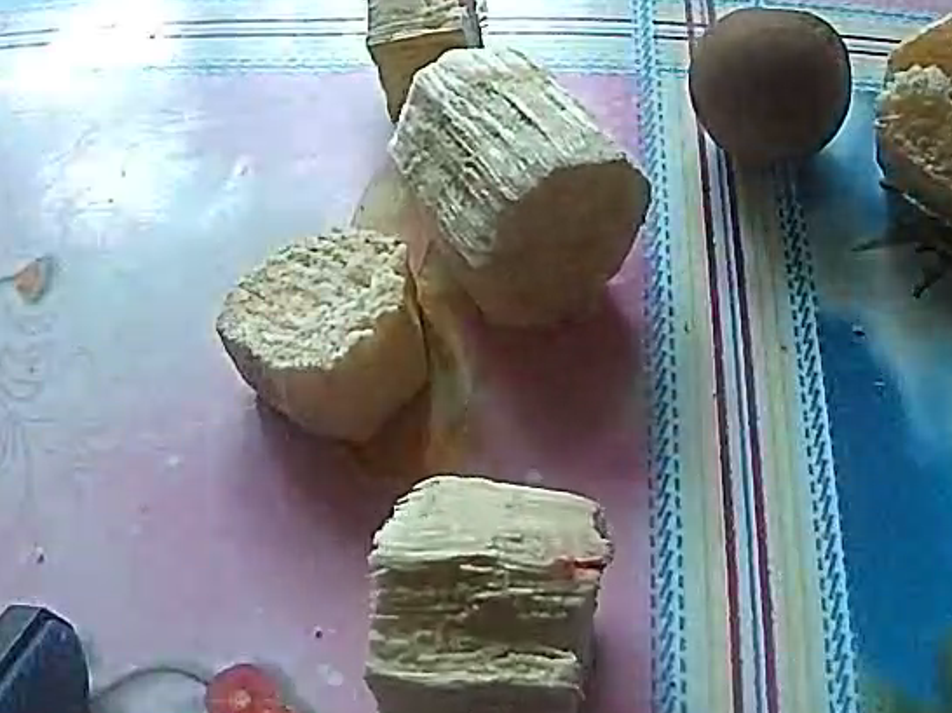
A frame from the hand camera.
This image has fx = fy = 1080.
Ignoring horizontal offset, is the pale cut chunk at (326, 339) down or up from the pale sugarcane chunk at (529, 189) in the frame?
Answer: down
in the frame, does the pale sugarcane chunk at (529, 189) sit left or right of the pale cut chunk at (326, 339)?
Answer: right
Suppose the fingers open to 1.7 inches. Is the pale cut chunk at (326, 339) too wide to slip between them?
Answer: No.
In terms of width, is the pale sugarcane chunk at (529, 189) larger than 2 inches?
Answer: No.
